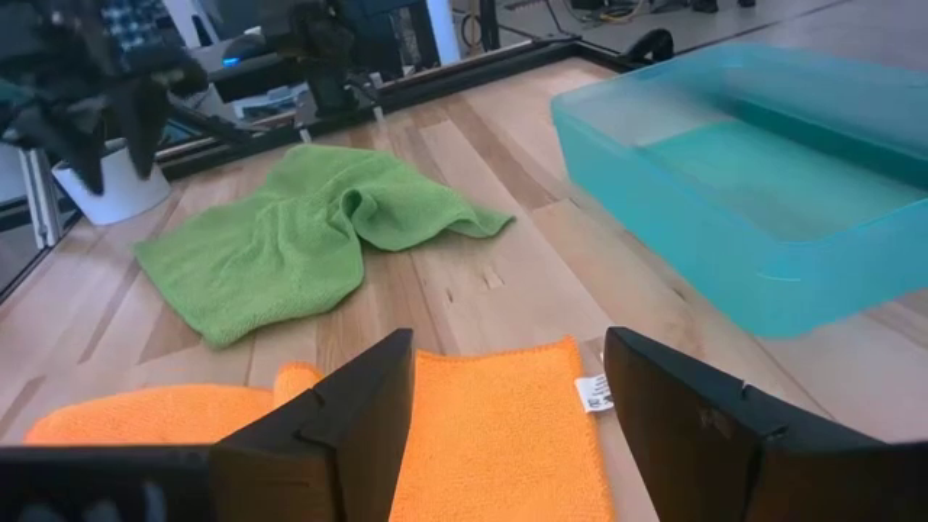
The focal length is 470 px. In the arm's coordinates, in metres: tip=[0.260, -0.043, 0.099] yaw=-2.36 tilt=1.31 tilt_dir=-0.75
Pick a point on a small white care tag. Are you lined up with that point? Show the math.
Small white care tag: pixel (590, 384)
Spot straight below the gripper: below the picture
Gap right in the picture ≈ 0.032 m
Gap up in the picture ≈ 0.079 m
Picture right, in the arm's axes = (cos(yaw), sin(yaw)) = (cos(-2.36), sin(-2.36)) = (-0.710, -0.704)
Picture up, in the arm's axes = (-sin(yaw), cos(yaw)) = (0.704, -0.710)
Move = gap right * picture right + gap up * picture up = 0.032 * (-0.710, -0.704) + 0.079 * (0.704, -0.710) = (0.033, -0.079) m
Target = tip + move = (0.260, -0.043) + (0.033, -0.079) = (0.293, -0.122) m
Distance to move = sqrt(0.033^2 + (-0.079)^2) = 0.086 m
Lined up (within 0.02 m)? 0.086 >= 0.02, so no
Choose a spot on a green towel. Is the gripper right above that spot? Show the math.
Green towel: pixel (258, 263)
Spot straight below the gripper: below the picture
Gap right in the picture ≈ -0.217 m
Gap up in the picture ≈ 0.257 m
Picture right, in the arm's axes = (cos(yaw), sin(yaw)) = (cos(-2.36), sin(-2.36)) = (-0.710, -0.704)
Picture up, in the arm's axes = (-sin(yaw), cos(yaw)) = (0.704, -0.710)
Move = gap right * picture right + gap up * picture up = -0.217 * (-0.710, -0.704) + 0.257 * (0.704, -0.710) = (0.335, -0.030) m
Target = tip + move = (0.260, -0.043) + (0.335, -0.030) = (0.595, -0.073) m
Distance to move = sqrt(0.335^2 + (-0.030)^2) = 0.336 m
Lined up (within 0.02 m)? 0.336 >= 0.02, so no
